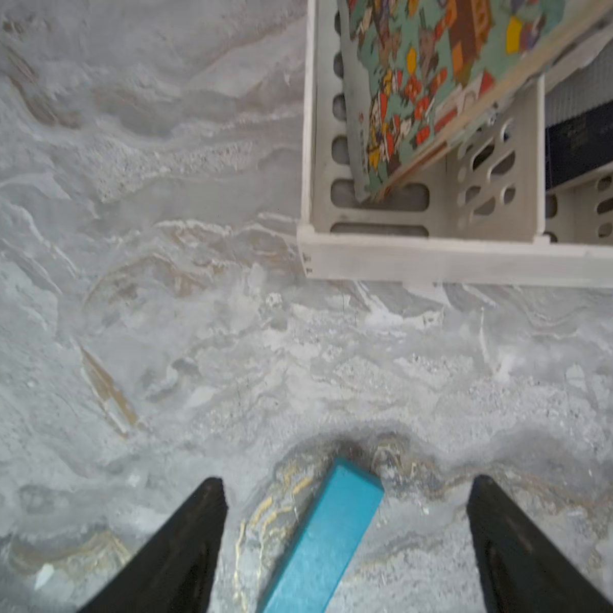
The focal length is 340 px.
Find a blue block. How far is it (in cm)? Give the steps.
Position in the image: (316, 558)
Endpoints: (297, 532), (350, 560)
Span in the image = sqrt((350 - 297)^2 + (560 - 532)^2) = 60 px
True span: about 3.2 cm
Depth = focal length * true span / span in the image = 340 * 3.2 / 60 = 18.1 cm
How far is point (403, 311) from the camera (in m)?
0.21
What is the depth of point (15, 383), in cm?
18.6
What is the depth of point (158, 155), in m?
0.20
